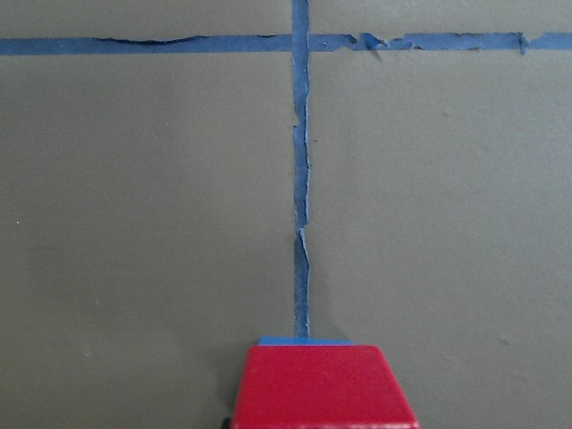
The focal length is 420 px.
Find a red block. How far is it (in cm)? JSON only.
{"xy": [282, 375], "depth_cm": 15.8}
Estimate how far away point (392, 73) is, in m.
0.233
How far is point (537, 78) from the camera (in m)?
0.233
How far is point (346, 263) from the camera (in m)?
0.225
